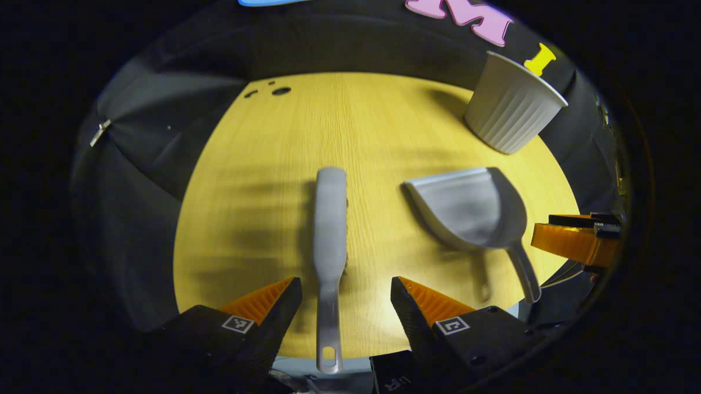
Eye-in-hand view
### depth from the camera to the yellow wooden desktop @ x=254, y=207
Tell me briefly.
I'd estimate 251 millimetres.

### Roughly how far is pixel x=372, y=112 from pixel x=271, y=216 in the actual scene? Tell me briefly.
Around 305 millimetres.

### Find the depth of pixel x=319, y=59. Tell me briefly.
Depth: 381 millimetres.

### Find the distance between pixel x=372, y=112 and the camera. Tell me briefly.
Close to 356 millimetres.

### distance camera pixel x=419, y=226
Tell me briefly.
About 249 millimetres from the camera.

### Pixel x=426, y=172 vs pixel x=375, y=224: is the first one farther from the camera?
yes

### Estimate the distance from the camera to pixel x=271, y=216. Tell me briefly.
That's 246 millimetres.

